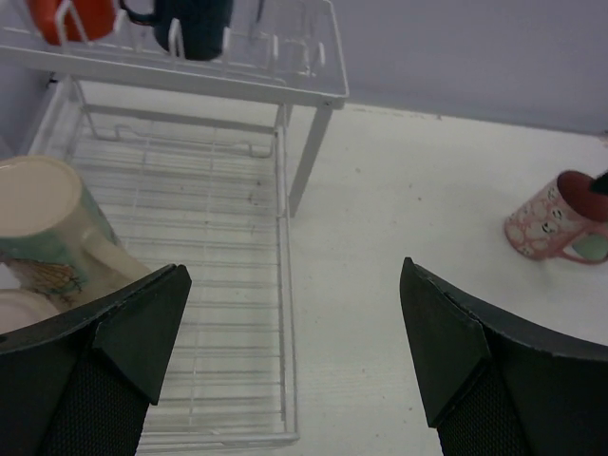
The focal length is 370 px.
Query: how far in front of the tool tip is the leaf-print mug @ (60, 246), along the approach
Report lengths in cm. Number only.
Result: 9.4
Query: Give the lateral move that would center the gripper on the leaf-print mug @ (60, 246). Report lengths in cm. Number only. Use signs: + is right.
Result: -17.7
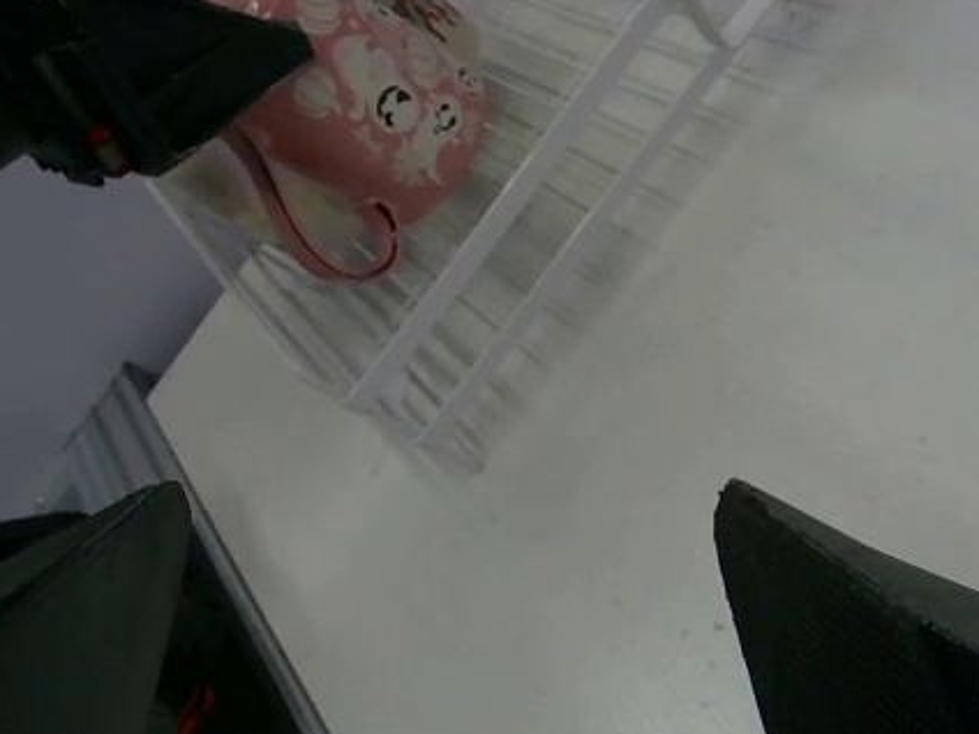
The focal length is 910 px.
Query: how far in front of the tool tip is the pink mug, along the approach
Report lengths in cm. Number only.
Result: 24.8
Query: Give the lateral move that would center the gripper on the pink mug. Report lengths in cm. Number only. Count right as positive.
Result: -3.2
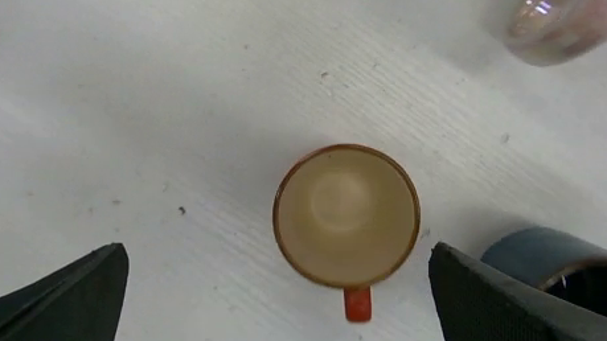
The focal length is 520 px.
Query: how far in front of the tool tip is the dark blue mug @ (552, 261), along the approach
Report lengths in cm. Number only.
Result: 2.7
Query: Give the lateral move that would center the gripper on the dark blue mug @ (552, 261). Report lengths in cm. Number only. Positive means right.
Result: +11.3
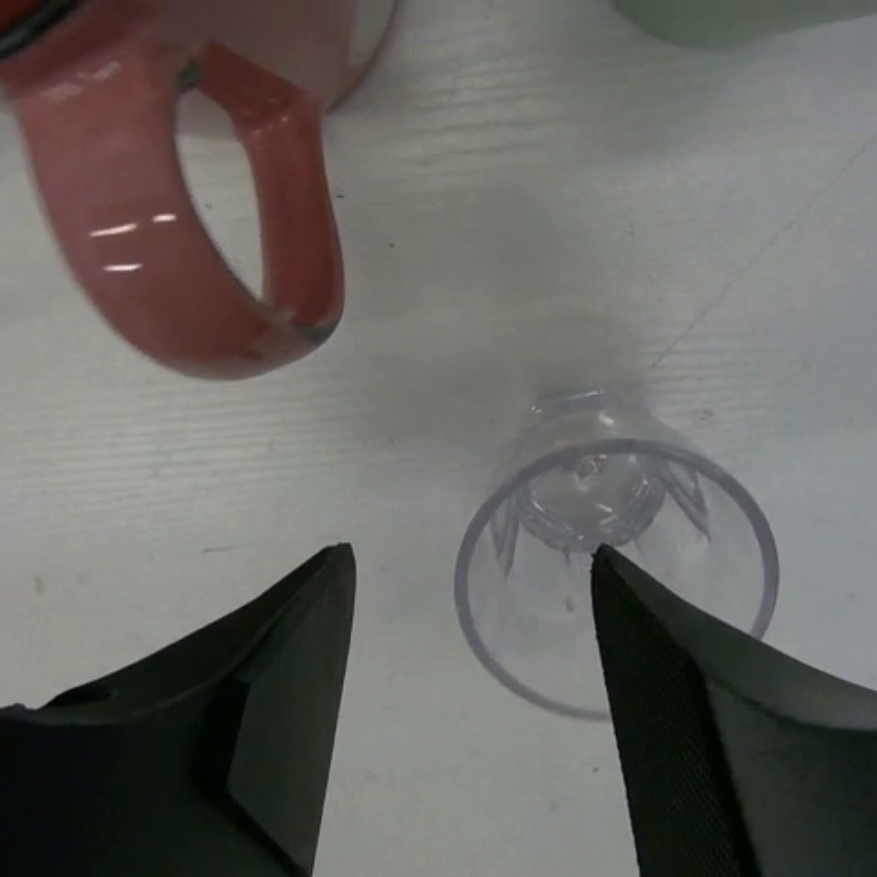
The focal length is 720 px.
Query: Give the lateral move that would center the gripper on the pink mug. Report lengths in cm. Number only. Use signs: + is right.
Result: -4.3
